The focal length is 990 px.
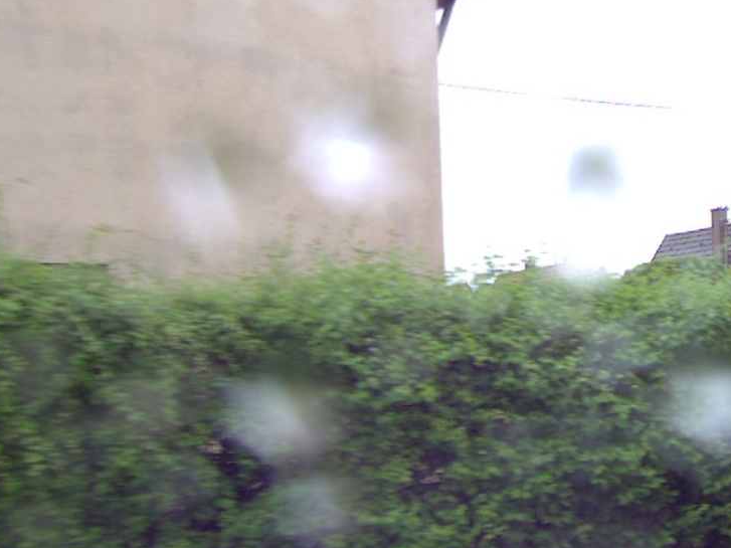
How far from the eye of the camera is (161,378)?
17.6ft

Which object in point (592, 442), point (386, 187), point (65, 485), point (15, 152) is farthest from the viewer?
point (386, 187)

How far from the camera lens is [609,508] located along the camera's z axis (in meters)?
7.07

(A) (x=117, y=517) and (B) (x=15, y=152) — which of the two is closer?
(A) (x=117, y=517)

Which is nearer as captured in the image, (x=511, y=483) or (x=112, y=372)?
(x=112, y=372)

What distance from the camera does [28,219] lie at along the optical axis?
374 inches

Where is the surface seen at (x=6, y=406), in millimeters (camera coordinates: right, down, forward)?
(-1805, 648, 5078)

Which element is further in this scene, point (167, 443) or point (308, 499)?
point (308, 499)

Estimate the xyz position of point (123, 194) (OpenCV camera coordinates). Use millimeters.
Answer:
(-2316, -705, 9905)

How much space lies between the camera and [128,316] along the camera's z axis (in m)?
5.44

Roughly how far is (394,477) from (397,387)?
0.54m

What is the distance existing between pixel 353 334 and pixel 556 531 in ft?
7.13

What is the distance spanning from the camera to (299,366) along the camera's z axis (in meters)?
5.89

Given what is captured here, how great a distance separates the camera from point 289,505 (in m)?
5.83

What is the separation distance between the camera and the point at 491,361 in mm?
6471

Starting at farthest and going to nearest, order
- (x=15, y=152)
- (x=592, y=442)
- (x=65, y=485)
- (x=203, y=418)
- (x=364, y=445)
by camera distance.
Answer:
(x=15, y=152) → (x=592, y=442) → (x=364, y=445) → (x=203, y=418) → (x=65, y=485)

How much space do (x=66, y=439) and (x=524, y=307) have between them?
3.03m

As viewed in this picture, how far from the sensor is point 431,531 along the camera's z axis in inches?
240

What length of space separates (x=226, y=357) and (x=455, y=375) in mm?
1511

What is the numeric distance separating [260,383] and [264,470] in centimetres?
51

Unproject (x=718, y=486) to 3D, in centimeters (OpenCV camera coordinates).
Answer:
(279, 160, 754)

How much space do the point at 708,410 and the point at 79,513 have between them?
4.58 meters

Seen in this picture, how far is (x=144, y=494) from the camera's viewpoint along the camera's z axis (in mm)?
5466
